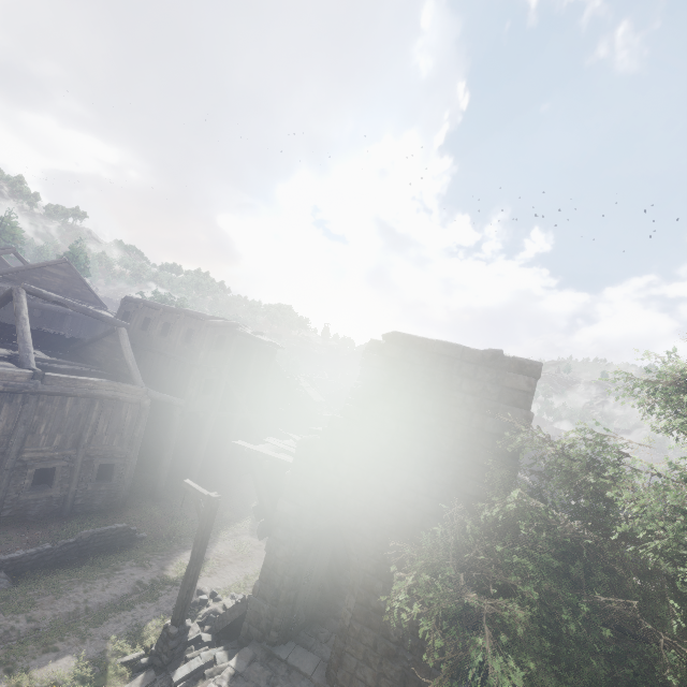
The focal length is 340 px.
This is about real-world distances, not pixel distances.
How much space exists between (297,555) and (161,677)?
434 cm

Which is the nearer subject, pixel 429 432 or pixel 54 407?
pixel 429 432

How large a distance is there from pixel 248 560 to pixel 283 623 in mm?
6705

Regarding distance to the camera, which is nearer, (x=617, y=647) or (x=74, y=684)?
(x=617, y=647)

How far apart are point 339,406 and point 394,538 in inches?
1521

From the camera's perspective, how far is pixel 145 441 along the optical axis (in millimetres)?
23375

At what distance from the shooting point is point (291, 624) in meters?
10.1

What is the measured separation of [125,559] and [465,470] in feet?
43.5

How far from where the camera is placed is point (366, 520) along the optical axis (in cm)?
956

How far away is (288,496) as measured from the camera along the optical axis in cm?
1048

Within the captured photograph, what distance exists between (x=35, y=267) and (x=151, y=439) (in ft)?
56.9

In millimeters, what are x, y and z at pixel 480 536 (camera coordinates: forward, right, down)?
(4863, 1938, 2728)

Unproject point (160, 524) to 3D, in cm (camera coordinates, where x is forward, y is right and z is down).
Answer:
(1678, -894, 884)

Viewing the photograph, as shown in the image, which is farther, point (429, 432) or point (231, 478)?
point (231, 478)

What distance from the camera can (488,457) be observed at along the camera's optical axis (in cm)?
874

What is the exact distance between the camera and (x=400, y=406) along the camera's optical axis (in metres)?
9.78

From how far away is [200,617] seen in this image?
11.5 metres

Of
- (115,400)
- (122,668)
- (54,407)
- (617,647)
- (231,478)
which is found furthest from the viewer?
(231,478)

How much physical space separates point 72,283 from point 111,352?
15531 millimetres

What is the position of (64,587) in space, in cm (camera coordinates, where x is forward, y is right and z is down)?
(1083, -878, 770)

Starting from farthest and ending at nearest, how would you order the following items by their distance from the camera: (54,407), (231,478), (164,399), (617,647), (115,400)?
(231,478), (164,399), (115,400), (54,407), (617,647)

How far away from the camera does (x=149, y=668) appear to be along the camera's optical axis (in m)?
9.20

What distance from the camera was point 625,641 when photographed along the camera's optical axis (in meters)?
3.77
